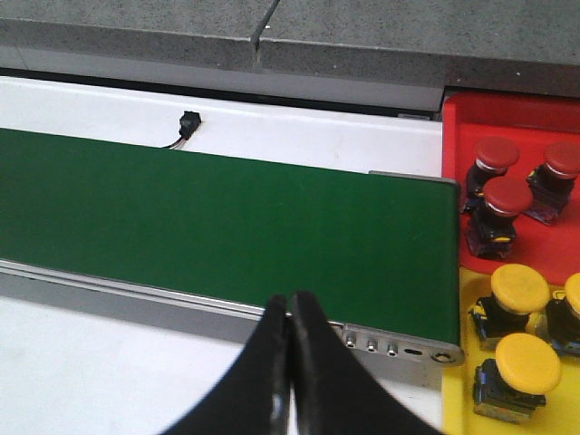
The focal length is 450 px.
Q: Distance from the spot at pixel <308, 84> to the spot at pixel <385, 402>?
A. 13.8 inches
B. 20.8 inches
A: B
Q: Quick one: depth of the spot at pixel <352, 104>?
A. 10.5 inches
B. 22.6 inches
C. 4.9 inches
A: B
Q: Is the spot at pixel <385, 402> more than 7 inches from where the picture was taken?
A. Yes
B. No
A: B
